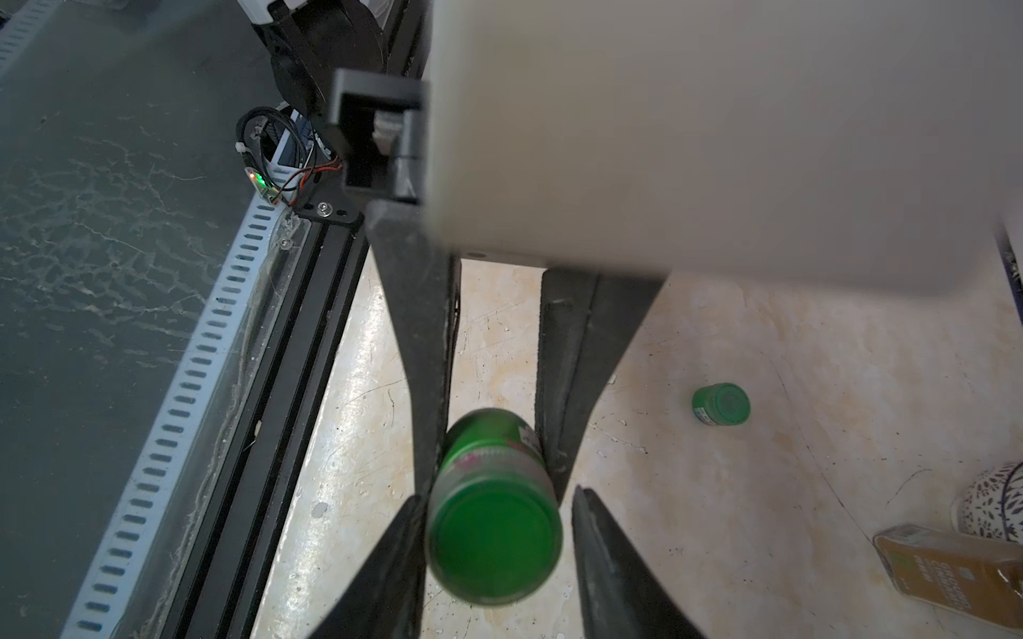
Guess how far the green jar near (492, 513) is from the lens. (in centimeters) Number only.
8
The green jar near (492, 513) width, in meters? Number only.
0.03
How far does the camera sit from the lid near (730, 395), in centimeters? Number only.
31
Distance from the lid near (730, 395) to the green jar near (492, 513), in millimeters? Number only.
304
